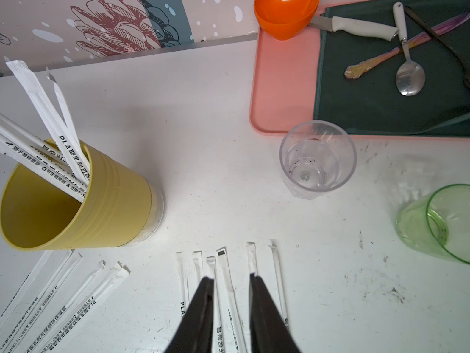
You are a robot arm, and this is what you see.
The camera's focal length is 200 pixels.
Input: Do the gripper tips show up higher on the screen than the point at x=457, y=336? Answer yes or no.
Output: Yes.
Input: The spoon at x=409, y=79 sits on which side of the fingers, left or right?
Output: Looks like right.
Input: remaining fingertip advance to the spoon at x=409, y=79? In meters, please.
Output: Close to 0.284 meters.
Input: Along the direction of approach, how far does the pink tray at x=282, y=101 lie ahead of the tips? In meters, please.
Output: Close to 0.314 meters.
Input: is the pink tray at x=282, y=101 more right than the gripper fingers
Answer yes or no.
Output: Yes
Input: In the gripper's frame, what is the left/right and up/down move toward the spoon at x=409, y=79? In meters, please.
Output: In the tool frame, pointing the fingers straight at the spoon at x=409, y=79 calls for a shift of 0.283 meters to the right and 0.069 meters up.
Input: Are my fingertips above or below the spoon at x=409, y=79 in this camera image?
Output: In the camera image, the fingertips are below the spoon at x=409, y=79.
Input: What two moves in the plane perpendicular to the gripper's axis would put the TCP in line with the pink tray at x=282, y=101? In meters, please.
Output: You'd move 0.093 meters to the right and 0.032 meters up.
